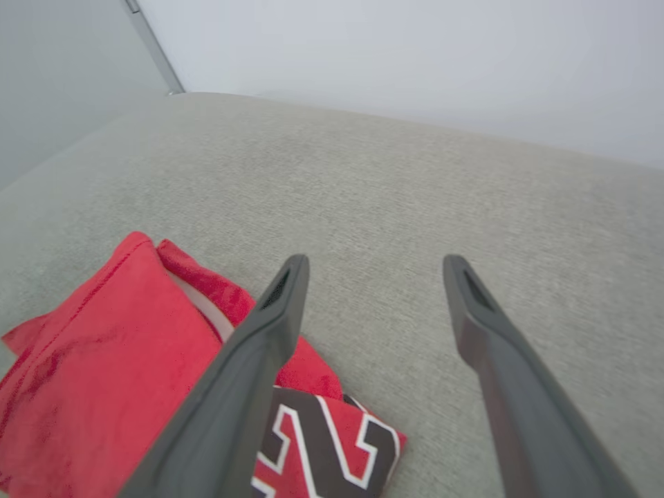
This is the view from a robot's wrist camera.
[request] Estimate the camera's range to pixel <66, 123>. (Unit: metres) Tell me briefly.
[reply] 0.811 metres from the camera.
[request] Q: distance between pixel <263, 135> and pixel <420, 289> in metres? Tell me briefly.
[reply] Around 0.292 metres.
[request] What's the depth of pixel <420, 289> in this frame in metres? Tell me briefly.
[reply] It's roughly 0.222 metres from the lens.
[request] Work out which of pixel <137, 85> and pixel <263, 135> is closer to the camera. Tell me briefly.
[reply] Pixel <263, 135> sits closer.
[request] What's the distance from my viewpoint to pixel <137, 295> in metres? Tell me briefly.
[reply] That's 0.199 metres.
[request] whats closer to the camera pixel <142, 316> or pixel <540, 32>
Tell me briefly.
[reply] Pixel <142, 316> is closer to the camera.
